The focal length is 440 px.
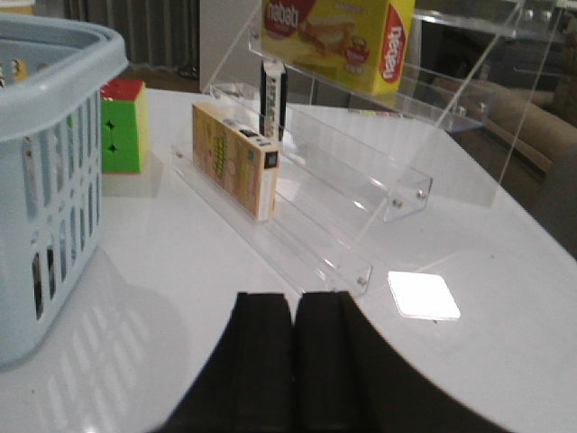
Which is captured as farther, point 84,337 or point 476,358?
point 476,358

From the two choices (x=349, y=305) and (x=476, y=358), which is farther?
(x=476, y=358)

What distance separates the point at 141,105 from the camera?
21.76 inches

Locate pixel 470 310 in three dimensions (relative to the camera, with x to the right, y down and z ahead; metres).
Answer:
(0.164, 0.093, 0.397)

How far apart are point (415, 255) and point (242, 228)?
0.183 metres

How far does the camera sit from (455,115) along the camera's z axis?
14.42 inches

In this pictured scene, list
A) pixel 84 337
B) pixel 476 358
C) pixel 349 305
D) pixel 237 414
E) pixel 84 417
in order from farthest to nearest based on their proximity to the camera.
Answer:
pixel 476 358
pixel 84 337
pixel 84 417
pixel 349 305
pixel 237 414

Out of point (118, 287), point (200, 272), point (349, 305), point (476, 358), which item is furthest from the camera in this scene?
point (200, 272)

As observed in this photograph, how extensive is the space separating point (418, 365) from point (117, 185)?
380mm

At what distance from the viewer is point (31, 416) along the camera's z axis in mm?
270

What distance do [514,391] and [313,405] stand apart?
0.312 metres

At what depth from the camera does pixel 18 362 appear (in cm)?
30.1

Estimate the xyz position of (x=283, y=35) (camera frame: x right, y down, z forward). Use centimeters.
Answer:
(-0.3, -19.6, 51.3)

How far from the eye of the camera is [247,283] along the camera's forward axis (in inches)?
15.60

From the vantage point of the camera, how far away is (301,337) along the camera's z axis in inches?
3.76

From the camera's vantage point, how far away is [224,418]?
6.9cm

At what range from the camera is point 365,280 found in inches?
15.41

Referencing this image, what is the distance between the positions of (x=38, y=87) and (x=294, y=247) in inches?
11.32

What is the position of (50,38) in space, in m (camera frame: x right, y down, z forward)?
(-0.190, -0.135, 0.361)

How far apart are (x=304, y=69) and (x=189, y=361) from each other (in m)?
0.334

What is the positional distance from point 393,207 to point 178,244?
21.1cm

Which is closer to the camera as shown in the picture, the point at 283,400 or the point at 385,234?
the point at 283,400

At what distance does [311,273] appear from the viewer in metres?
0.419
